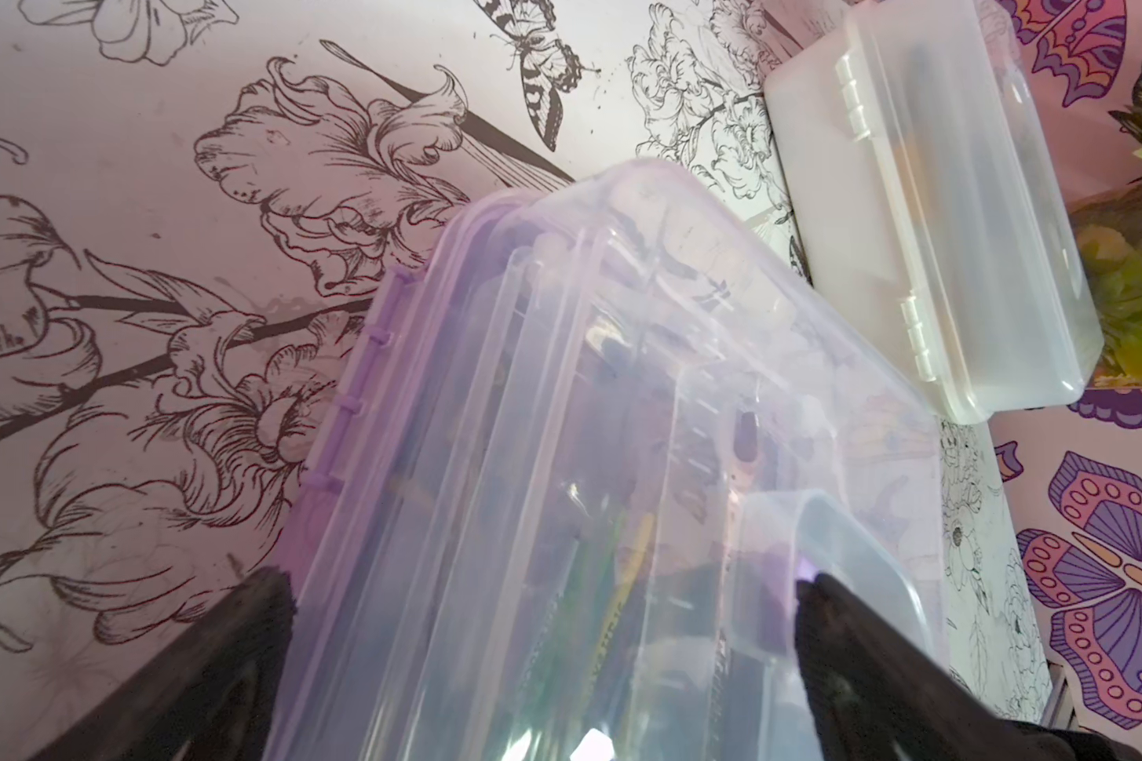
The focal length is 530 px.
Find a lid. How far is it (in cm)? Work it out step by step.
Pixel: (904, 114)
Edges: (869, 2), (989, 415)
Apparent size = √((989 - 869)² + (415 - 2)²) = 430 px
Actual size ≈ 25.6 cm
Depth = focal length × actual size / apparent size = 530 × 25.6 / 430 = 31.6 cm
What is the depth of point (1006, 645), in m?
0.502
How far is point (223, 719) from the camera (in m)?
0.070
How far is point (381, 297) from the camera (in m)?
0.193
